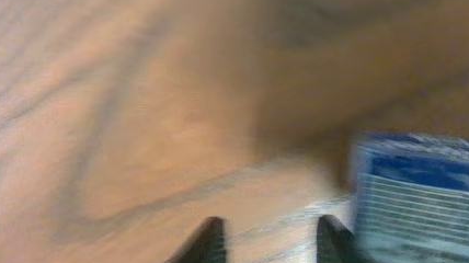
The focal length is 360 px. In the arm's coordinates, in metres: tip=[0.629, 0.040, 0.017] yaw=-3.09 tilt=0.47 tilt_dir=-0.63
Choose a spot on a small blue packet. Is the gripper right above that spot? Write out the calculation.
Small blue packet: pixel (453, 192)
Going straight down, the gripper lands at: (291, 211)
Error right in the image ≈ 0.043 m
Error up in the image ≈ 0.021 m
Image right, in the arm's axes = (cos(yaw), sin(yaw)) = (cos(-3.09), sin(-3.09)) = (-0.999, -0.052)
Image up, in the arm's axes = (-sin(yaw), cos(yaw)) = (0.052, -0.999)
Move = error right × image right + error up × image up = 0.043 × (-0.999, -0.052) + 0.021 × (0.052, -0.999) = (-0.042, -0.023) m
Goal = tip + move = (0.629, 0.040) + (-0.042, -0.023) = (0.587, 0.017) m
Length of the move = √((-0.042)² + (-0.023)²) = 0.048 m
Lined up (within 0.02 m)? 0.048 ≥ 0.02, so no
